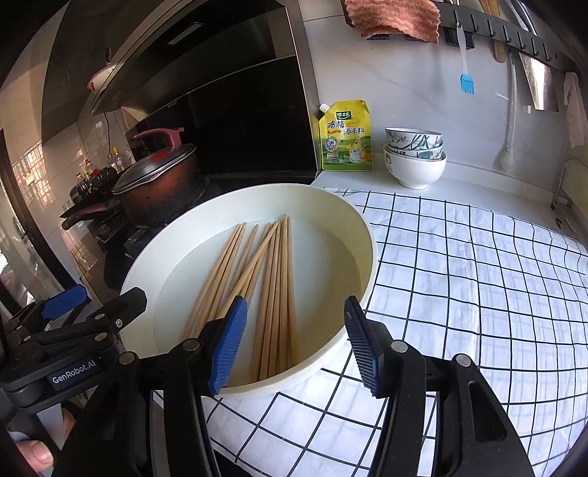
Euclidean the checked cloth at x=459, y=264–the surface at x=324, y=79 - 19.1 in
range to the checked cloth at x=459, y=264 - 9.7 in
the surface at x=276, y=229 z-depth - 12.8 in
